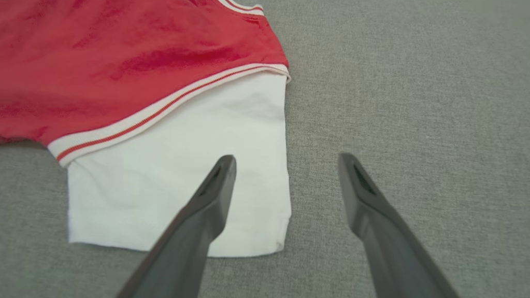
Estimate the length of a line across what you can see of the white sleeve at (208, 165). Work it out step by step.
True size ~ 13.5 cm
Opposite edges: (67, 170), (286, 163)
Size in pixels = sqrt((286 - 67)**2 + (170 - 163)**2) = 219 px
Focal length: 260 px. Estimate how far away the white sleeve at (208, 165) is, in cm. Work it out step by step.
Distance from the camera = focal length * true size / size in pixels = 260 * 13.5 / 219 = 16.0 cm
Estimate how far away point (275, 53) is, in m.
0.205
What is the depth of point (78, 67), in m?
0.203
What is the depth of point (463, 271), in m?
0.133
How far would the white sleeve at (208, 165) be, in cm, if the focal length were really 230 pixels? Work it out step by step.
Distance from the camera = focal length * true size / size in pixels = 230 * 13.5 / 219 = 14.2 cm
